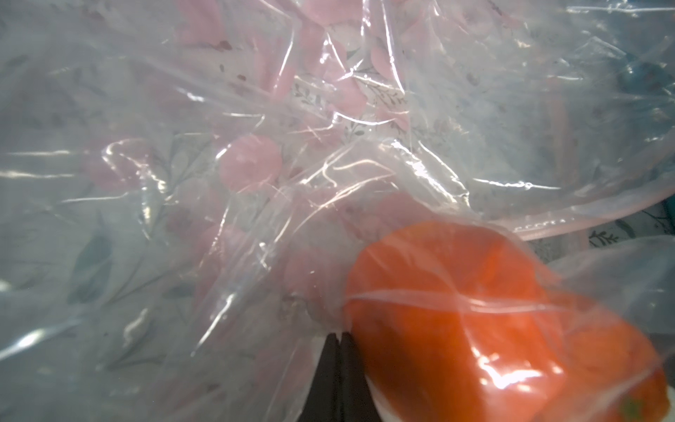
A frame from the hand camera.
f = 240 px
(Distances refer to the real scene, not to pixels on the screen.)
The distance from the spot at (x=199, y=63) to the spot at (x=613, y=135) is 0.331 meters.
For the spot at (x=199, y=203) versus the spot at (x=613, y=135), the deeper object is the spot at (x=613, y=135).
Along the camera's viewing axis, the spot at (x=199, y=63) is 0.127 meters out.
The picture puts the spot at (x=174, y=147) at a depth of 0.115 meters.
